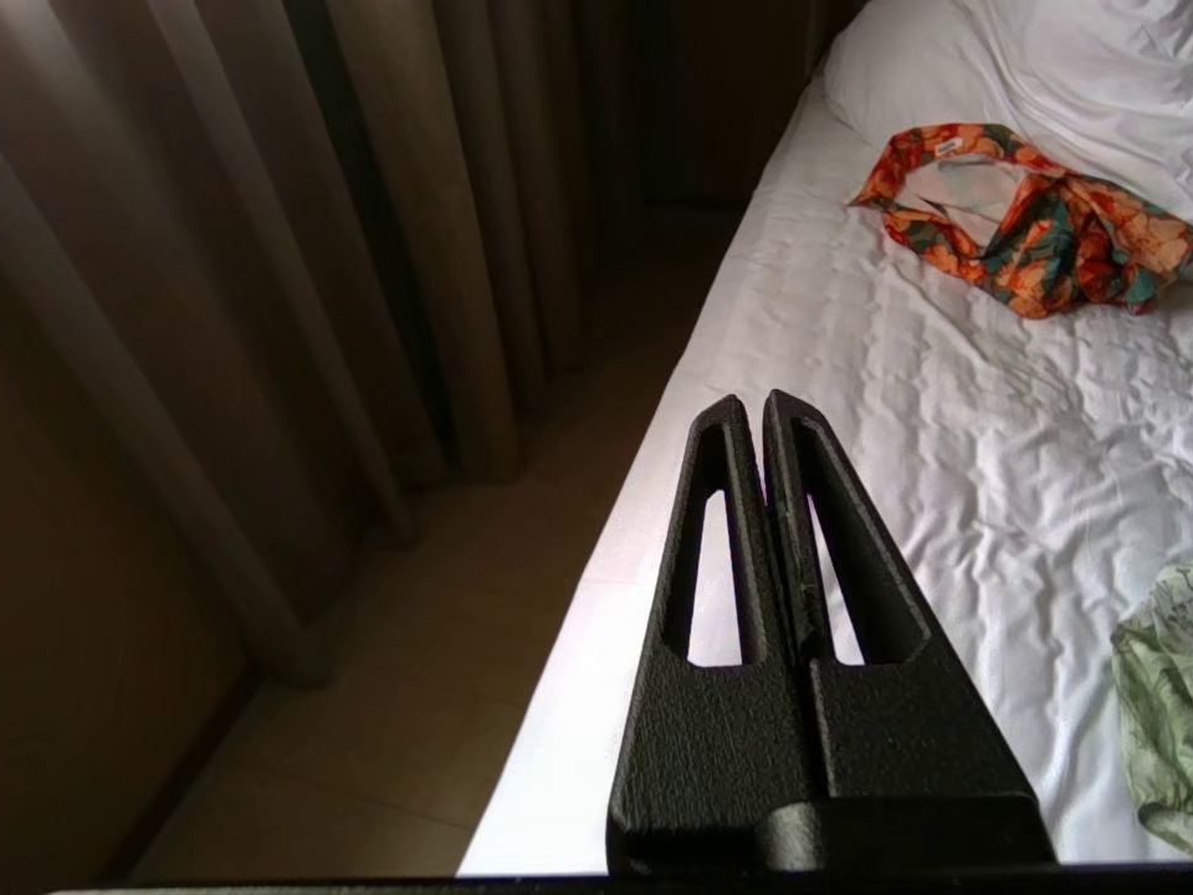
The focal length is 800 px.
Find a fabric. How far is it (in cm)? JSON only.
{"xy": [1084, 246], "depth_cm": 99.3}
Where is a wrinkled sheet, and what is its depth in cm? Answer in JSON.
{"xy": [1084, 443], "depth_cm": 86.7}
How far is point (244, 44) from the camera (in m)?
0.860
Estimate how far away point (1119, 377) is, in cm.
94.1
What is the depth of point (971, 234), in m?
1.088
